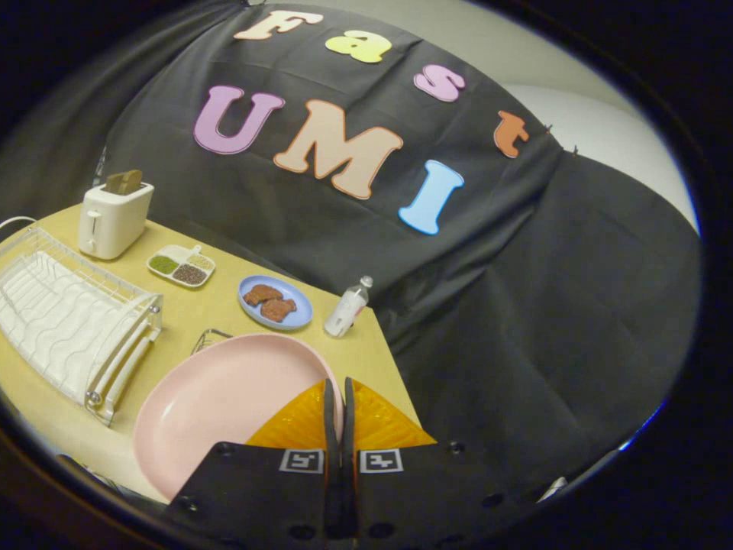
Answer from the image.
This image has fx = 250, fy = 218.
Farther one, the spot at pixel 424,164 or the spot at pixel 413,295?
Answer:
Looks like the spot at pixel 413,295.
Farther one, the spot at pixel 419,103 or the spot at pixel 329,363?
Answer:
Looks like the spot at pixel 419,103.
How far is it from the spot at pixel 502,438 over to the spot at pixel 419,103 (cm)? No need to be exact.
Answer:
Roughly 134 centimeters.
